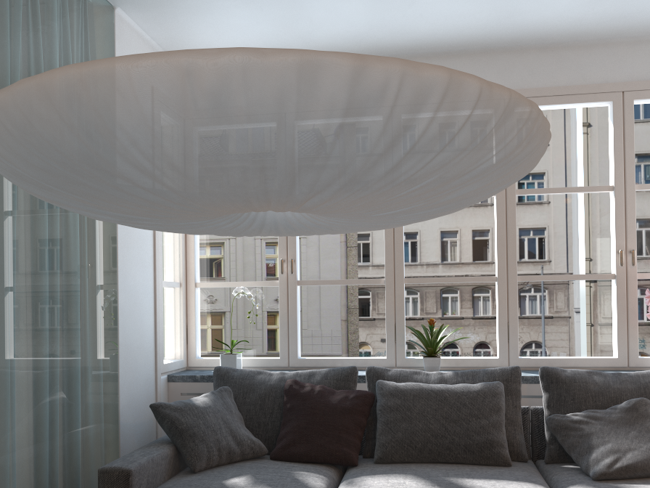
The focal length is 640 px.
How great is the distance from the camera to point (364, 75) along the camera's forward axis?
1119 millimetres

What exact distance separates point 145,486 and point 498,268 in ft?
7.89

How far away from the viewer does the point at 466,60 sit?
4.11 m

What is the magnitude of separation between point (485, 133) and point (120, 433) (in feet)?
8.77

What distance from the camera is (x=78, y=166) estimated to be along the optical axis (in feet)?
4.34

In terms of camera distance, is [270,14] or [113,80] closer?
[113,80]

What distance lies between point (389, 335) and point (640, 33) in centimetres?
231

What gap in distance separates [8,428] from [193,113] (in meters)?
1.84

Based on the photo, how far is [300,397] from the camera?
3302mm

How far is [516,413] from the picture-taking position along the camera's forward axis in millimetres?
3231

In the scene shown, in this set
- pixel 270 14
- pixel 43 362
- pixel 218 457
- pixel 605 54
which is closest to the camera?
pixel 43 362

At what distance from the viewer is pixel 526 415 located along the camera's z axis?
10.9 ft

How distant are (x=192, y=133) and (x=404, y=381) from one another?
2.48 m

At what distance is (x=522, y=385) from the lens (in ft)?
11.7

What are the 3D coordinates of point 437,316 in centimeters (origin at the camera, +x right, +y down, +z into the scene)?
(1024, 656, 5792)

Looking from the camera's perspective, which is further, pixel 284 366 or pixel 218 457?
pixel 284 366

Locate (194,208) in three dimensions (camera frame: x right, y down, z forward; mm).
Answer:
(-302, -82, 1501)

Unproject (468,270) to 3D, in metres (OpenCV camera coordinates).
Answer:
(12.81, 2.39, 57.38)

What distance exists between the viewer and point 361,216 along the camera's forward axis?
1.67m

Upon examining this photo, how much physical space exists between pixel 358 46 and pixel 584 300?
2401 centimetres

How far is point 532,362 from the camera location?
3.86m

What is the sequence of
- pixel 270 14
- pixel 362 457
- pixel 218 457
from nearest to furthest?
pixel 218 457
pixel 362 457
pixel 270 14

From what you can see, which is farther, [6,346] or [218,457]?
[218,457]
